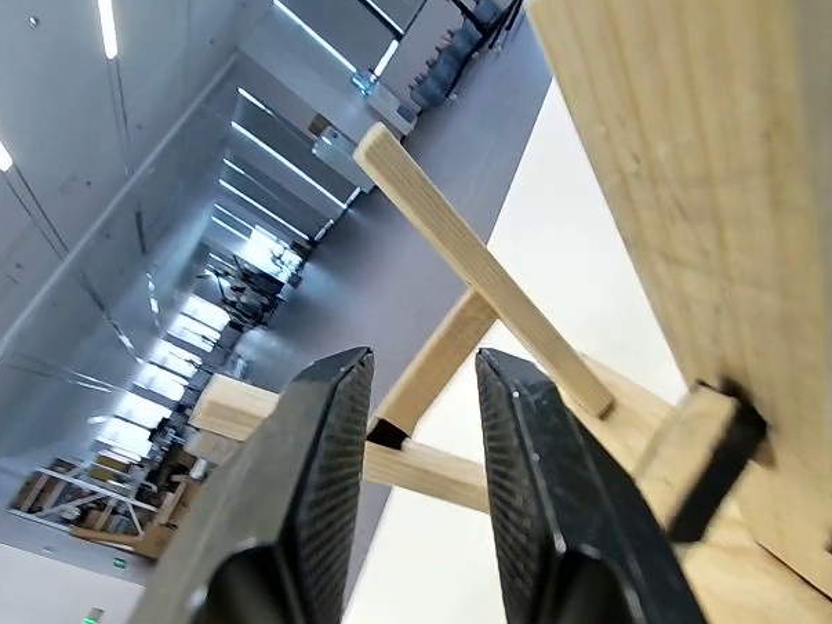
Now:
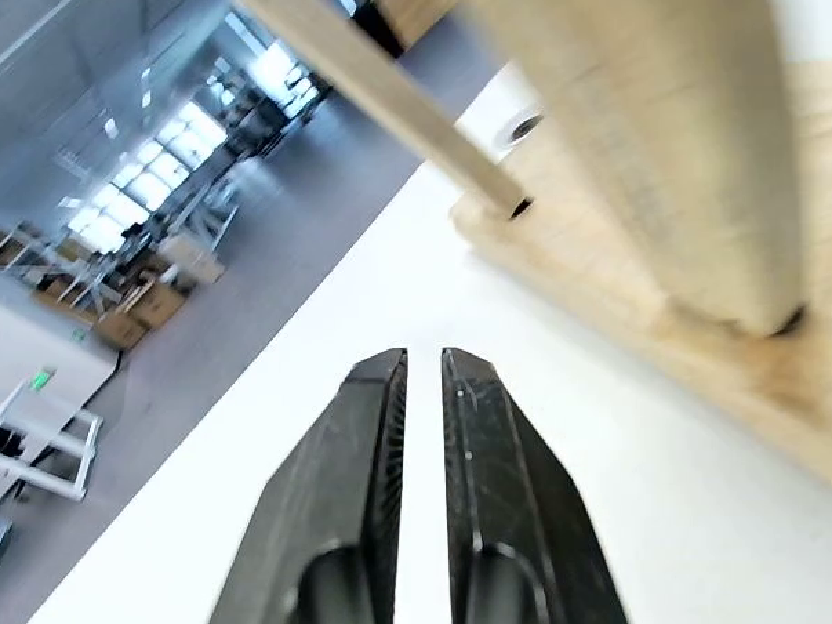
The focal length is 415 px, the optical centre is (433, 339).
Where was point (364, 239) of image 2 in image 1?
[386, 508]
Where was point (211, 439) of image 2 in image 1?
out of view
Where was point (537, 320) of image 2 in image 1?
out of view
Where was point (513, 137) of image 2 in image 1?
hidden
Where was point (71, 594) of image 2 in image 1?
out of view
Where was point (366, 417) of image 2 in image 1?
on the gripper
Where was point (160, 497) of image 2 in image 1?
out of view
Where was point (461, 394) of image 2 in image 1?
on the gripper
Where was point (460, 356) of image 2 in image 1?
on the gripper
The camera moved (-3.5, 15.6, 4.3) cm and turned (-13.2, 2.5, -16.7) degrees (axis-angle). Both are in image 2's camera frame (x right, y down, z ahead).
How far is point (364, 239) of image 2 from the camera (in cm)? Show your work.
Same point in image 1: (386, 508)
Lens distortion: small
Without the rotation = (386, 508) rotated by (13.2, -2.5, 16.7) degrees = (340, 385)
Disparity in y = 385 - 239 = 146 px
Pixels from centre = 385 - 339 = 46 px
Depth = (focal length · move down - pixels from centre · move ahead) / disparity = (415 · 15.6 - 46 · 4.3) / 146 = (6474 - 197.8) / 146 = 6276.2 / 146 = 43.0 cm
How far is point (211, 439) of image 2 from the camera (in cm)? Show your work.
Same point in image 1: out of view, so can't triangulate
Depth ≈ 36.7 cm
